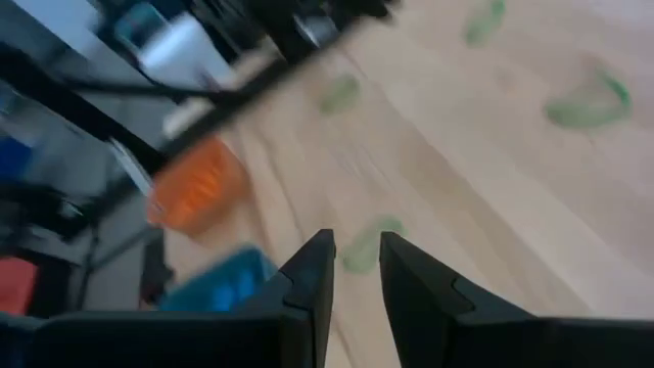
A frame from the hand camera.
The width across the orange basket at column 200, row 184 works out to 6.1 in.
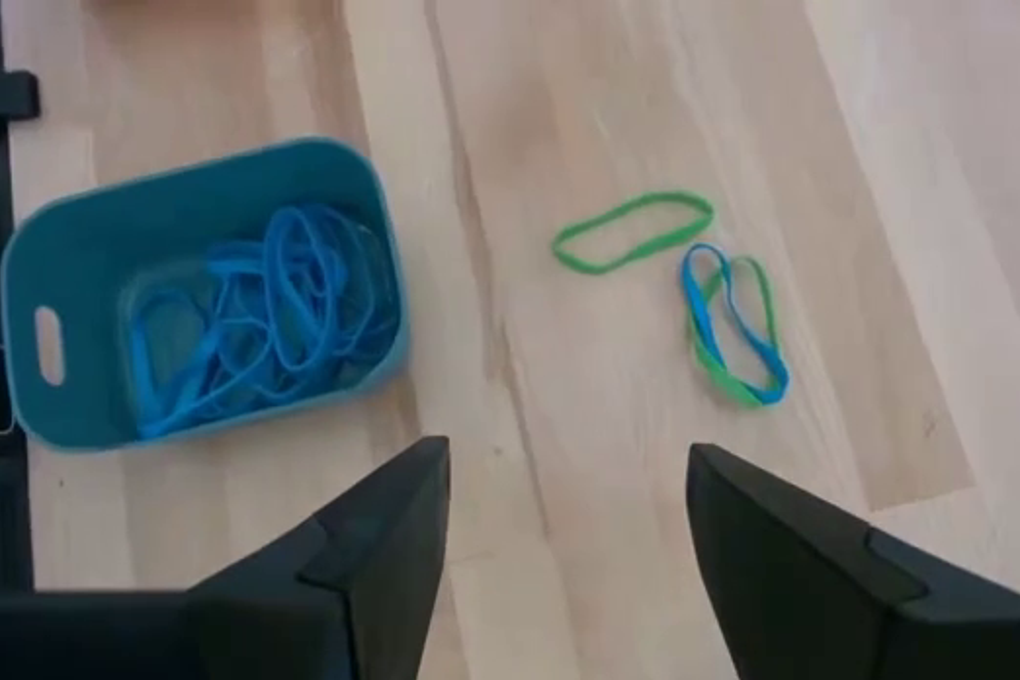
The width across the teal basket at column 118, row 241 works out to 4.3 in.
